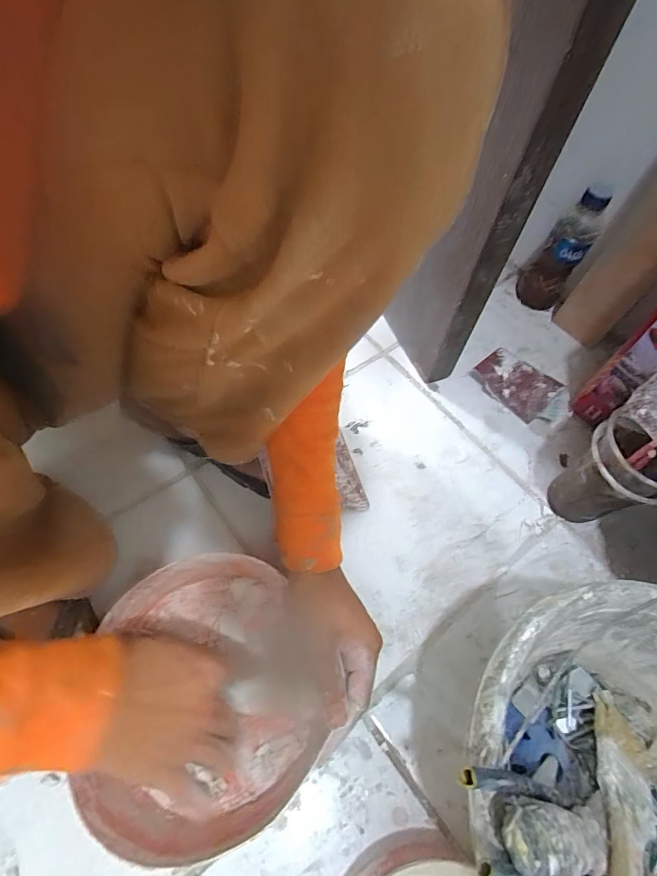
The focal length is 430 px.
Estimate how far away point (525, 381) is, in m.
0.56
